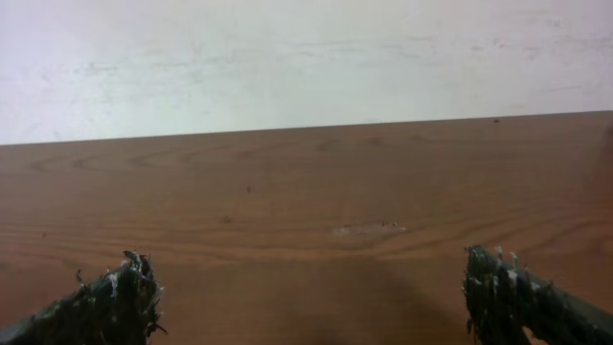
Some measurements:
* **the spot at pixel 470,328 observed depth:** 242 mm
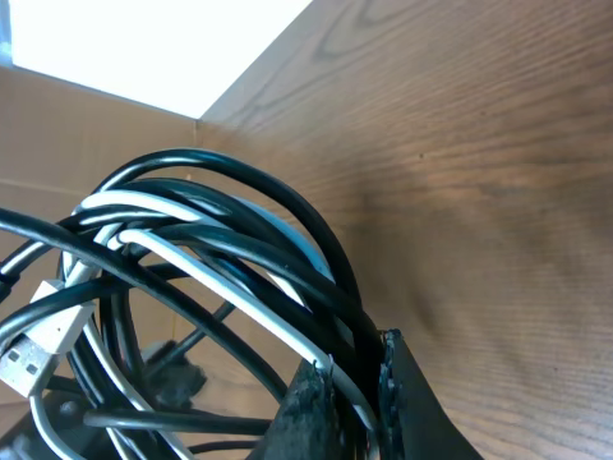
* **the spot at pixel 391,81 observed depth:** 406 mm
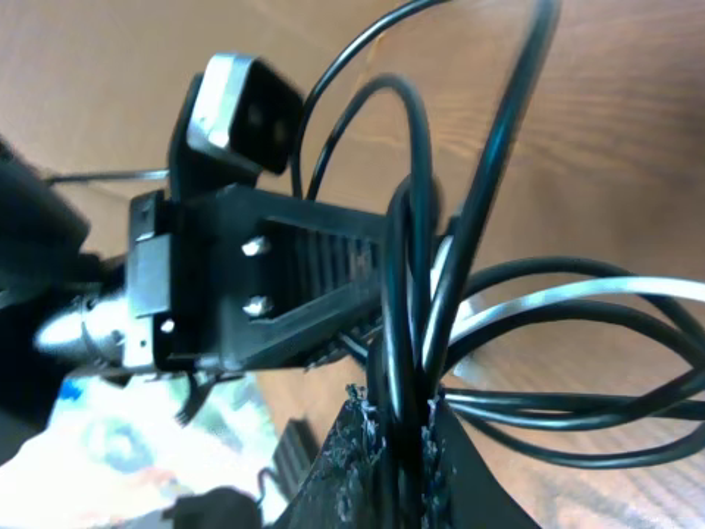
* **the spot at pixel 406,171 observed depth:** 620 mm
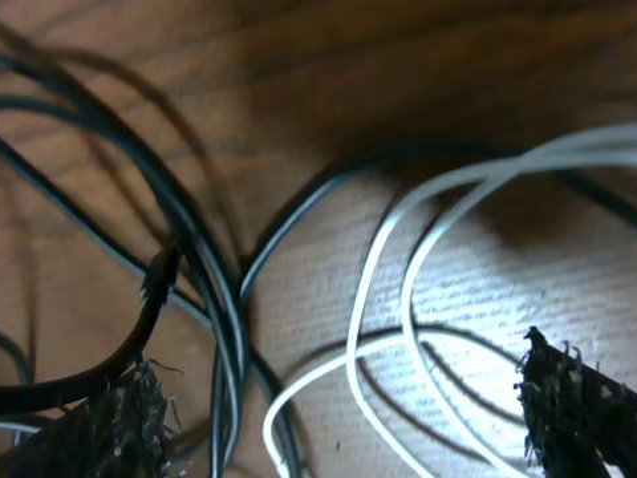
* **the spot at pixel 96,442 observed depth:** 67 mm
